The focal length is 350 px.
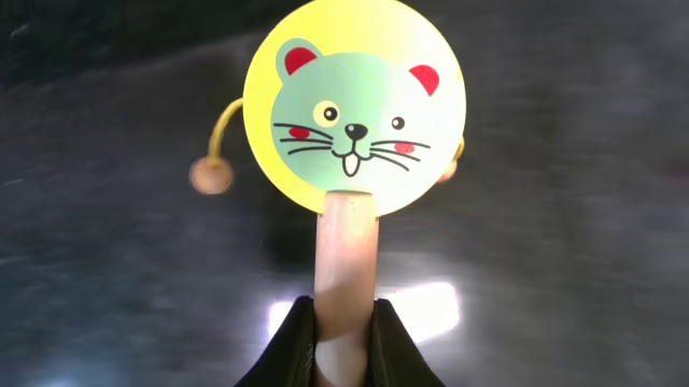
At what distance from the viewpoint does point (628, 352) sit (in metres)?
0.21

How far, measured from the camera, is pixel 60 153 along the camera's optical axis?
184 mm

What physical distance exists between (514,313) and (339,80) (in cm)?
18.1

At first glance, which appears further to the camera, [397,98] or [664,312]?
[664,312]

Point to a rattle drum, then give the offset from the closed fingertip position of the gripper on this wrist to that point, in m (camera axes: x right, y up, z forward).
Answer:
(355, 116), offset (0.002, 0.049, -0.011)

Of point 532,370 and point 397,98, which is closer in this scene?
point 397,98

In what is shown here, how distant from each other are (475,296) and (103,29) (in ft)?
0.82

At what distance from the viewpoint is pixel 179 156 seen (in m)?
0.19

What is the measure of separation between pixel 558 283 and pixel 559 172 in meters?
0.07

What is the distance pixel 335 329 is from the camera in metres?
0.08

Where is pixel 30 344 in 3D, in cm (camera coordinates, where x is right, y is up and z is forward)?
(-16.4, -7.7, 18.3)

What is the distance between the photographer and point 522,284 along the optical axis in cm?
20.1

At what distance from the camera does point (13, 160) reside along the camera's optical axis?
0.18 m

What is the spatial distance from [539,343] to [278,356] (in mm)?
197

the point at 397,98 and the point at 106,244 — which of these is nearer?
the point at 397,98

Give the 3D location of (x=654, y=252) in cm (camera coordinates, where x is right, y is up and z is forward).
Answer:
(18.4, -3.3, 20.8)

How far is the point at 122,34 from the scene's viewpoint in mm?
184

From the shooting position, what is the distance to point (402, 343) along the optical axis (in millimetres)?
69
